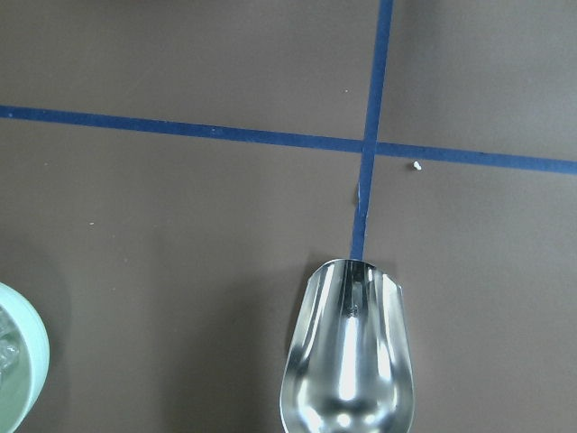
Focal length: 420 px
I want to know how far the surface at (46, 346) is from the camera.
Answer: About 32.5 centimetres.
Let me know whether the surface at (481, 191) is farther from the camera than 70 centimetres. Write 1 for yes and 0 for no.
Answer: 0
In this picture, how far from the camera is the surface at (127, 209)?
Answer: About 33.6 centimetres.
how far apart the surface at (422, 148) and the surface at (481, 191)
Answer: About 5.7 centimetres.
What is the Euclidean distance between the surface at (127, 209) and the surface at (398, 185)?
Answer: About 21.7 centimetres.
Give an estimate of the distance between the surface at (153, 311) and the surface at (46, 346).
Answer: About 8.4 centimetres.
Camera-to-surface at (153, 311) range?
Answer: About 34.1 centimetres.
